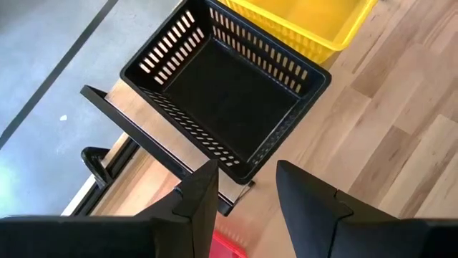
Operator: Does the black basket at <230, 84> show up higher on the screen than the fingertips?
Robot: yes
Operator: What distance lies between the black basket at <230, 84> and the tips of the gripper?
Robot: about 15.4 cm
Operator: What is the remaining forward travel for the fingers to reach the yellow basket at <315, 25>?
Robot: about 18.3 cm
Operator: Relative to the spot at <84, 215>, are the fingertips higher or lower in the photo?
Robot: higher
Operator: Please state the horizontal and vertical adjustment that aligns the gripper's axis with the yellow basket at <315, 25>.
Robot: 8.4 cm to the right; 7.8 cm up
